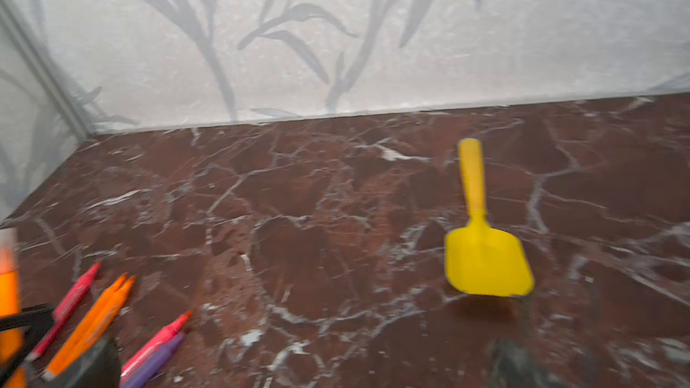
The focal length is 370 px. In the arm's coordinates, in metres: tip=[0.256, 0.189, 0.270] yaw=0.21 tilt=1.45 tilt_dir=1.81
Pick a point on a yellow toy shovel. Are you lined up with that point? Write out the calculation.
Yellow toy shovel: at (486, 264)
Where the gripper would land if lowered straight down: below the picture
Offset right in the picture: about 0.123 m
Offset up in the picture: about 0.184 m
Picture right, in the arm's axes = (cos(yaw), sin(yaw)) = (cos(0.21), sin(0.21)) = (0.978, 0.208)
Picture up, in the arm's axes = (-sin(yaw), cos(yaw)) = (-0.208, 0.978)
Move = offset right * picture right + offset up * picture up = 0.123 * (0.978, 0.208) + 0.184 * (-0.208, 0.978) = (0.082, 0.206) m
New position = tip + move = (0.256, 0.189) + (0.082, 0.206) = (0.338, 0.395) m
Length of the move = sqrt(0.082^2 + 0.206^2) = 0.222 m
Lined up (within 0.02 m)? 0.222 >= 0.02, so no
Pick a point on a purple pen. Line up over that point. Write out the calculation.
Purple pen: at (146, 371)
Where the gripper would land if lowered straight down: below the picture
Offset right in the picture: about -0.220 m
Offset up in the picture: about 0.138 m
Picture right, in the arm's axes = (cos(yaw), sin(yaw)) = (cos(0.21), sin(0.21)) = (0.978, 0.208)
Picture up, in the arm's axes = (-sin(yaw), cos(yaw)) = (-0.208, 0.978)
Move = offset right * picture right + offset up * picture up = -0.220 * (0.978, 0.208) + 0.138 * (-0.208, 0.978) = (-0.244, 0.089) m
New position = tip + move = (0.256, 0.189) + (-0.244, 0.089) = (0.012, 0.278) m
Length of the move = sqrt((-0.244)^2 + 0.089^2) = 0.260 m
Lined up before moving (within 0.02 m)? 0.260 >= 0.02, so no
